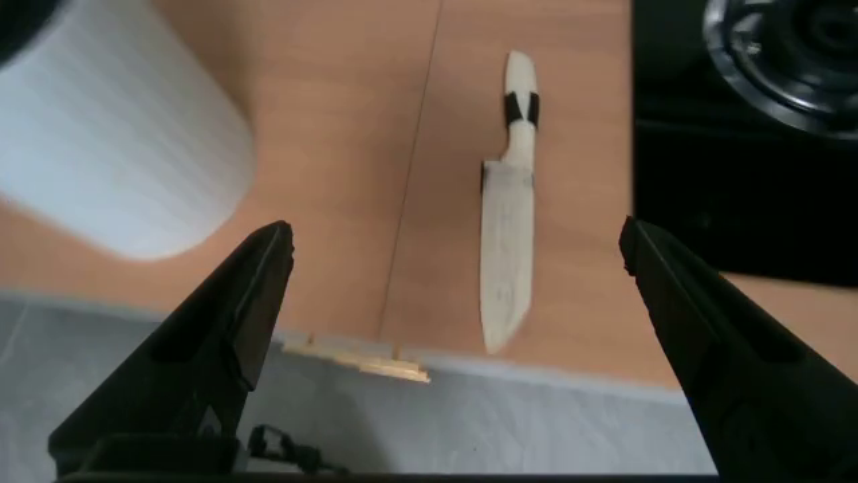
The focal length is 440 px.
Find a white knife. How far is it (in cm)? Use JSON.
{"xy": [507, 173], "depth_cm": 40.7}
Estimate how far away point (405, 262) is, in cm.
39.0
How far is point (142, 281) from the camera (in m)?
0.389
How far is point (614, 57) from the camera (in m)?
0.471
